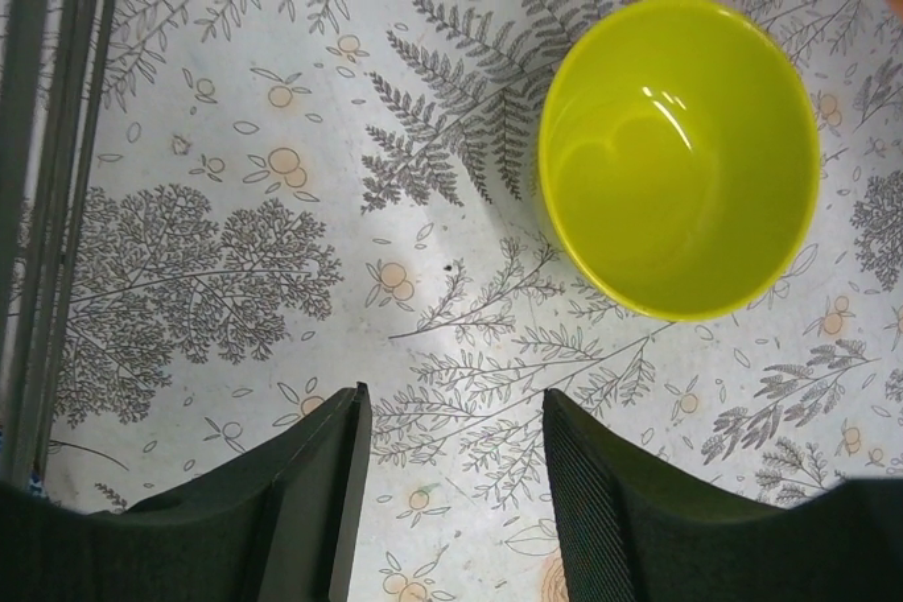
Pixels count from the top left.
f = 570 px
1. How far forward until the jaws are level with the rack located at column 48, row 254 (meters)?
0.065 m
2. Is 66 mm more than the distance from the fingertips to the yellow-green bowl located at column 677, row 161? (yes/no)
No
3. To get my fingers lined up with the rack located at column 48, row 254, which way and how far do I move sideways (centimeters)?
Left by 14.4 cm
